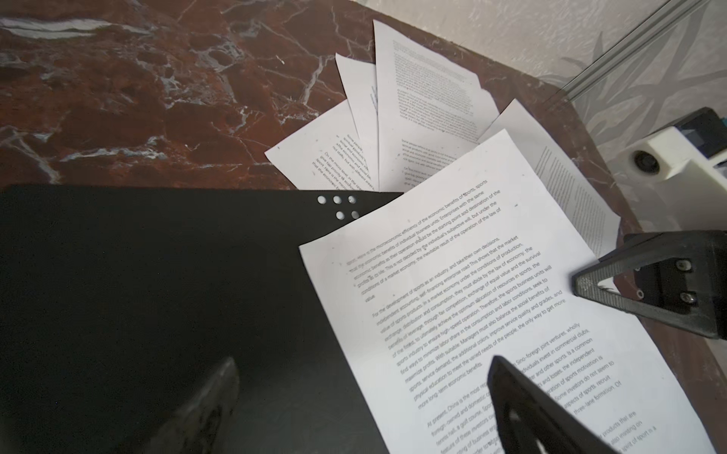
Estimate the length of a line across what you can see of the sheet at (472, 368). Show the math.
True size ≈ 18.8 cm
Opposite edges: (377, 423), (590, 301)
Size in the image = √((590 - 377)² + (423 - 301)²) = 245 px
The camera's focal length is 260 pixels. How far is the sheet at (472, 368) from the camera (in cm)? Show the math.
Distance = focal length · true size / size in the image = 260 · 18.8 / 245 = 20.0 cm
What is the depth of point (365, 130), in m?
0.289
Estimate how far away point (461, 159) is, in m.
0.227
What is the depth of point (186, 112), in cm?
21.1
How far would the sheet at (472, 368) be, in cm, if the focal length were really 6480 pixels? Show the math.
Distance = focal length · true size / size in the image = 6480 · 18.8 / 245 = 497.2 cm
